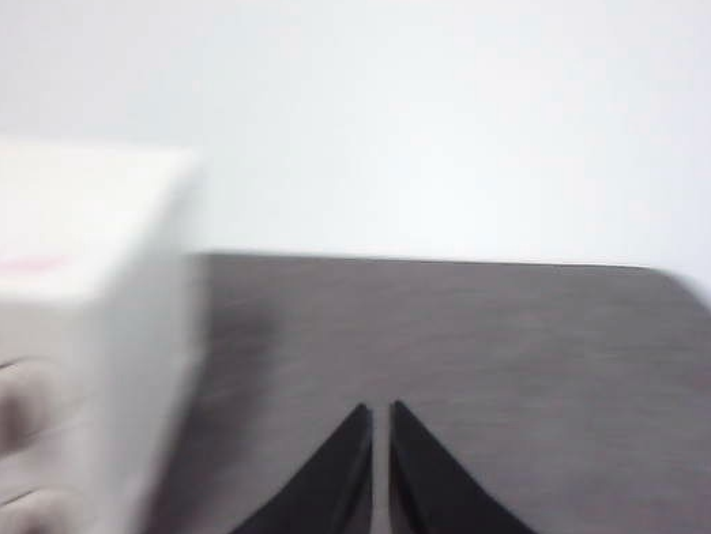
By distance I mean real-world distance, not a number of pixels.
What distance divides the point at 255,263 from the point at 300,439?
12.28 inches

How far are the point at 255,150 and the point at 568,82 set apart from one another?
1.189 ft

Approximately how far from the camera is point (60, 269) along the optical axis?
278 mm

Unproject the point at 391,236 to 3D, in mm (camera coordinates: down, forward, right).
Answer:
(-38, 766, 45)

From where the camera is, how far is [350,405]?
52.0 cm

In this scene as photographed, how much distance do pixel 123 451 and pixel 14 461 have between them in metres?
0.048

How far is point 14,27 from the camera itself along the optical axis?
0.642m

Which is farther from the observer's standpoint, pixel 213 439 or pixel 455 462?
pixel 213 439

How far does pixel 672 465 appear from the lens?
0.481 metres

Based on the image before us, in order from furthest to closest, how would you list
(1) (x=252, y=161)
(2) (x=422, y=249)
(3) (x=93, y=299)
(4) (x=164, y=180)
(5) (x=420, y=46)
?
1. (2) (x=422, y=249)
2. (1) (x=252, y=161)
3. (5) (x=420, y=46)
4. (4) (x=164, y=180)
5. (3) (x=93, y=299)

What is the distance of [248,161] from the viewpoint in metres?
0.714

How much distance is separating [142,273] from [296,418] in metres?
0.223

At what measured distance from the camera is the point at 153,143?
70.0cm

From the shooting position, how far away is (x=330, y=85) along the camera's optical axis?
2.228 feet

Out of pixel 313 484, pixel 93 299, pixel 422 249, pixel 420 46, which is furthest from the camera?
pixel 422 249

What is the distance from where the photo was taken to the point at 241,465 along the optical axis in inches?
17.81

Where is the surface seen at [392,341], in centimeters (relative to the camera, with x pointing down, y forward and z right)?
(7.5, 61.2, 3.8)

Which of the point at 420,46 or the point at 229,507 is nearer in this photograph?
the point at 229,507

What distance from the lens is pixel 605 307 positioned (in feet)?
2.333

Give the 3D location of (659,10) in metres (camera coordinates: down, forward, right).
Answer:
(-0.277, 0.658, 0.328)

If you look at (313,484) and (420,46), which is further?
(420,46)

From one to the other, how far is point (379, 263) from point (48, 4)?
448 millimetres

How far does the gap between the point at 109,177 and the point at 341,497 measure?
348 mm
